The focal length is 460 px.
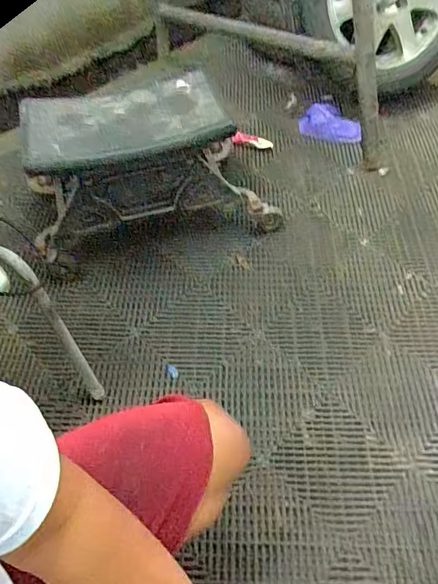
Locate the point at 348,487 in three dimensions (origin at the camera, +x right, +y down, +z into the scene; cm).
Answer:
(24.1, 36.4, 86.1)

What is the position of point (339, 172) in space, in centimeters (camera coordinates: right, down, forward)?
(34.7, -34.5, 133.9)

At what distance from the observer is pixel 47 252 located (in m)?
1.101

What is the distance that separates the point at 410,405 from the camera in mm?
947

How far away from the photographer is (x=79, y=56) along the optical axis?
177.7 cm

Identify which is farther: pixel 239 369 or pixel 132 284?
pixel 132 284

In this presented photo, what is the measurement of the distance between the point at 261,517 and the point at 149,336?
0.446m

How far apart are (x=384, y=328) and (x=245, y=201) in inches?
17.71

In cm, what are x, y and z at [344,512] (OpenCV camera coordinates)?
(22.6, 39.8, 83.6)

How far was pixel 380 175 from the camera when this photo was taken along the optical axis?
4.426 feet

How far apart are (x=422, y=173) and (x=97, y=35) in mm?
1311

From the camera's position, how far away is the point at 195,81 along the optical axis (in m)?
1.086

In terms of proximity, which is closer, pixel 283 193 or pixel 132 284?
pixel 132 284

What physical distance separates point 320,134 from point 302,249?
458 millimetres

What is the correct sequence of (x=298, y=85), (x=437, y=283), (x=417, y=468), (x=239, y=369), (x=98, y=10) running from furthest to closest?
(x=98, y=10) > (x=298, y=85) > (x=437, y=283) > (x=239, y=369) > (x=417, y=468)

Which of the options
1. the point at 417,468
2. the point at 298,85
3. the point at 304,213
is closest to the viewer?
the point at 417,468

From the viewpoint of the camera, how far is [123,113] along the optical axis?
105.8 cm

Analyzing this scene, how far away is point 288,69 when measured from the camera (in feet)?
4.992

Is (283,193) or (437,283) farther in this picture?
(283,193)

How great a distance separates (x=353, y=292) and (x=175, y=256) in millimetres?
449

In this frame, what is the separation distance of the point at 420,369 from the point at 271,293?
1.215 feet

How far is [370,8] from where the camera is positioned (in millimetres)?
1257

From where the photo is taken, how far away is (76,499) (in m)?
0.374
